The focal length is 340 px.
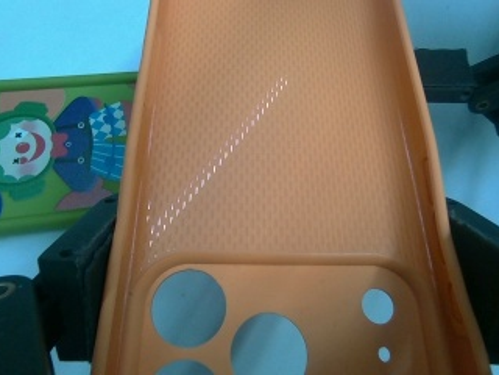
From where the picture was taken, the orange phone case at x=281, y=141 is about 8.4 cm away.
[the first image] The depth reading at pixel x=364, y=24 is 10.3 cm.
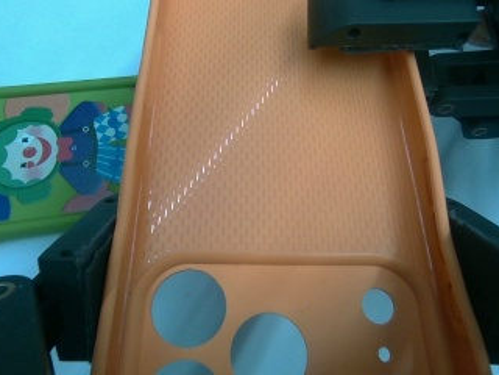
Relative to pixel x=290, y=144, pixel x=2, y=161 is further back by 6.9 cm.
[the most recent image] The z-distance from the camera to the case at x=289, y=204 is 7.8 cm.
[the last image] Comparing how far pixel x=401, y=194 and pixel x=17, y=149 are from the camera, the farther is pixel x=17, y=149.
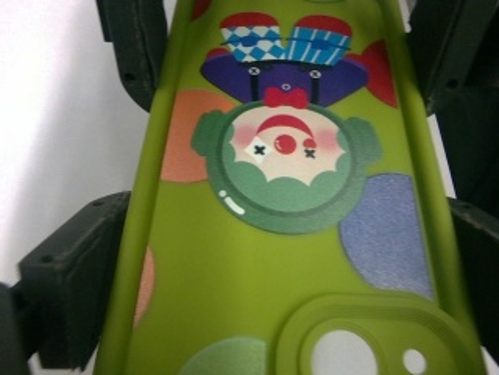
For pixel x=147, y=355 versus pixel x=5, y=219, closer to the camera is pixel x=147, y=355.
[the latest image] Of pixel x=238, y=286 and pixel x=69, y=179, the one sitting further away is pixel x=69, y=179.
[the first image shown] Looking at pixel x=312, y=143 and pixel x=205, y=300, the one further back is pixel x=205, y=300.
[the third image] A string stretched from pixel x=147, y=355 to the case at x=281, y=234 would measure 3.4 cm.
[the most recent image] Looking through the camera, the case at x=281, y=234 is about 7.0 cm away.
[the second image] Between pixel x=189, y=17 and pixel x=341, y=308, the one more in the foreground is pixel x=341, y=308.
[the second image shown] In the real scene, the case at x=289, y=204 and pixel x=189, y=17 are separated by 6.3 cm, point to point.
